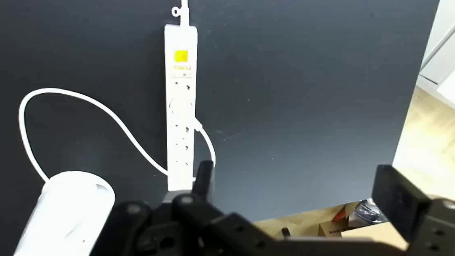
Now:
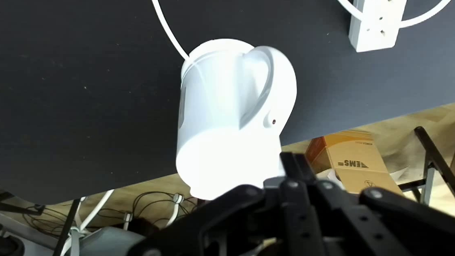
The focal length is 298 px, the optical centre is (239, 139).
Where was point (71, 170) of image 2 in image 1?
out of view
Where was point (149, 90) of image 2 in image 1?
[11, 199]
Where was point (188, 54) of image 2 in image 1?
[49, 178]
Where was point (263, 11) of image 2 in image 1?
[107, 158]
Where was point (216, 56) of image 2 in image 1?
[67, 185]
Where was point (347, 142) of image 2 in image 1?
hidden
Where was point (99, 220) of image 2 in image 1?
out of view
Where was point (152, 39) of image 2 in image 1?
[20, 167]
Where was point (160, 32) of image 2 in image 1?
[28, 163]
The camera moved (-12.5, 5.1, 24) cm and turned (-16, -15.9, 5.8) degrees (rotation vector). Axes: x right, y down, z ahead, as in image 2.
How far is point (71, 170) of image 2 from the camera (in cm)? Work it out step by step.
Match in image 1: out of view, so can't triangulate
Depth by eye ~ 61.7 cm
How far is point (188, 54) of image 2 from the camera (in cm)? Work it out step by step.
Match in image 1: (49, 178)
Lens distortion: small
With the camera's turn undone = (49, 178) rotated by (16, 15.9, -5.8) degrees = (151, 107)
Parallax in y = 107 - 54 = 53 px
Pixels from centre = 107 - 139 = -32 px
Depth = (focal length * move down - pixels from centre * move ahead) / parallax = (298 * 5.1 - (-32) * 24) / 53 = (1519.8 - (-768)) / 53 = 2287.8 / 53 = 43.2 cm
